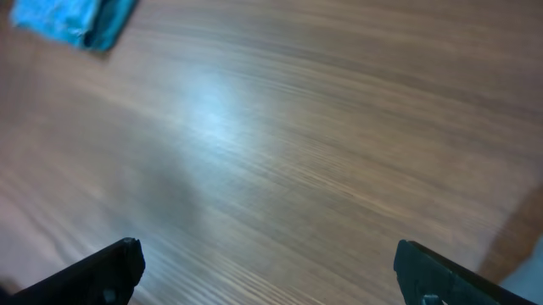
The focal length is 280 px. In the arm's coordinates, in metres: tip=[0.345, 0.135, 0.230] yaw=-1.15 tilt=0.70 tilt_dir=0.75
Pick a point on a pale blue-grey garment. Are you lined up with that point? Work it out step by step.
Pale blue-grey garment: at (523, 283)
Going straight down, the gripper lands at: (322, 226)
Gap right in the image ≈ 0.186 m
Gap up in the image ≈ -0.049 m
Image right, in the arm's axes = (cos(yaw), sin(yaw)) = (cos(-1.15), sin(-1.15)) = (0.408, -0.913)
Image up, in the arm's axes = (-sin(yaw), cos(yaw)) = (0.913, 0.408)
Move = gap right × image right + gap up × image up = 0.186 × (0.408, -0.913) + (-0.049) × (0.913, 0.408) = (0.031, -0.190) m
New position = tip + move = (0.345, 0.135) + (0.031, -0.190) = (0.376, -0.055) m
Distance to move = √(0.031² + (-0.190)²) = 0.193 m
Lined up (within 0.02 m)? 0.193 ≥ 0.02, so no
